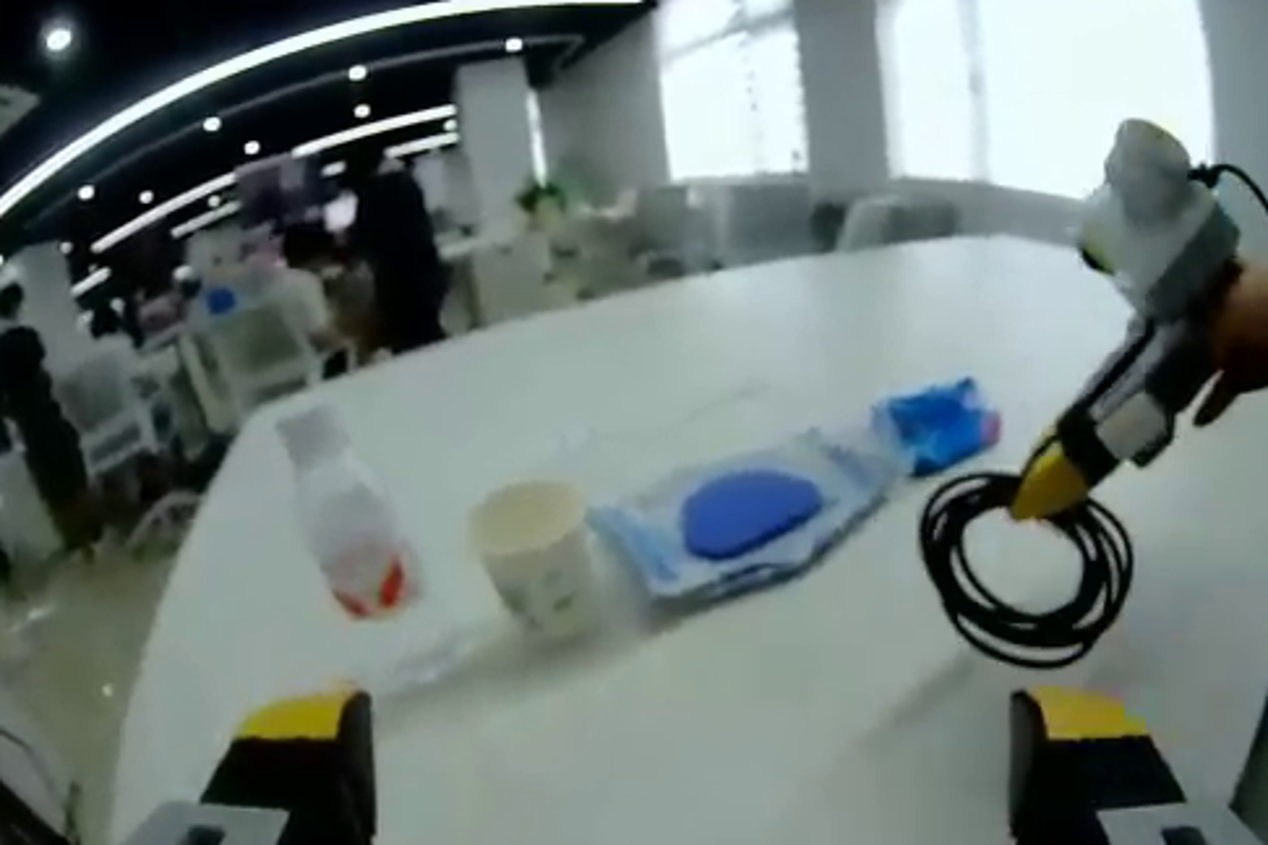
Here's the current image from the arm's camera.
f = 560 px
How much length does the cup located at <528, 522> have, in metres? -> approx. 0.090 m
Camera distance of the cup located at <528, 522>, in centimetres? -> approx. 30.5 cm
